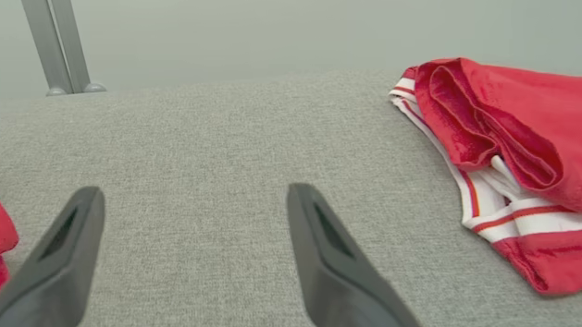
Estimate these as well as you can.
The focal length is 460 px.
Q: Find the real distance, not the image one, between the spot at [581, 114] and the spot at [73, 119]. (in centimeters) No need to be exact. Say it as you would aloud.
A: thirty-six centimetres
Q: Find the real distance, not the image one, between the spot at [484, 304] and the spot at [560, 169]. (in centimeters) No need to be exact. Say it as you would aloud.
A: seven centimetres
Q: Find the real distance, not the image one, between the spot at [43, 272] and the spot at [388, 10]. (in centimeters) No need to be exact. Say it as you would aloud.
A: seventy-six centimetres
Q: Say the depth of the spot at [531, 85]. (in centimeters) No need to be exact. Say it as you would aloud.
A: thirty-five centimetres
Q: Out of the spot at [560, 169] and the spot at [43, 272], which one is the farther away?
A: the spot at [560, 169]
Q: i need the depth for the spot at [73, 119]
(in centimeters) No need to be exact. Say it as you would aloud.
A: thirty-six centimetres
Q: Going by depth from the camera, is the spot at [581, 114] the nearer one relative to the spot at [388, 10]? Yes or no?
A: yes
